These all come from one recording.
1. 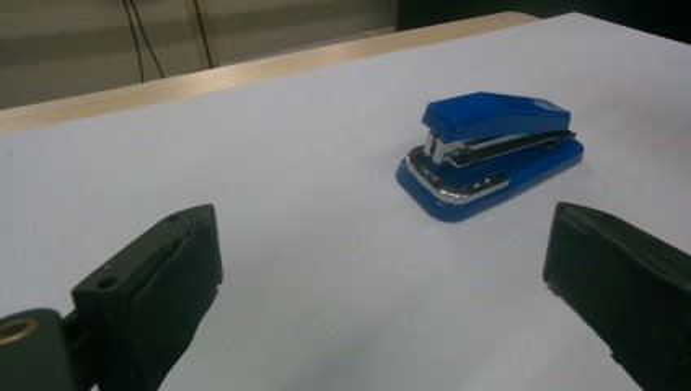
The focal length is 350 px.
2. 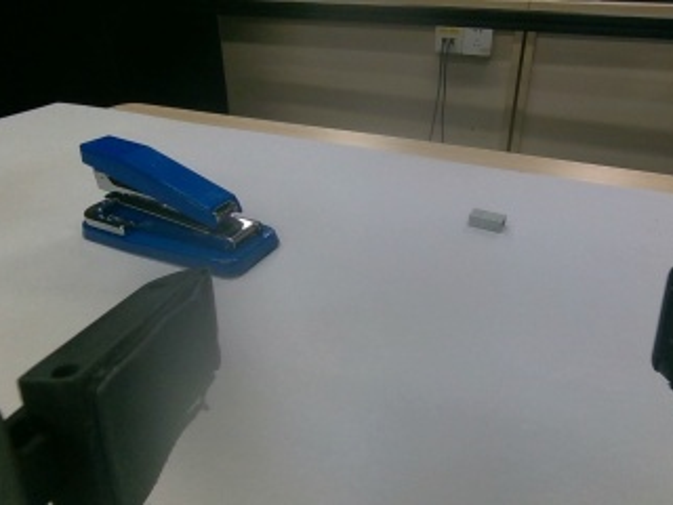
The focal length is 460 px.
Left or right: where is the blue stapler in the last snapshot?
Left.
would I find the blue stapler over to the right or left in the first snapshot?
Right.
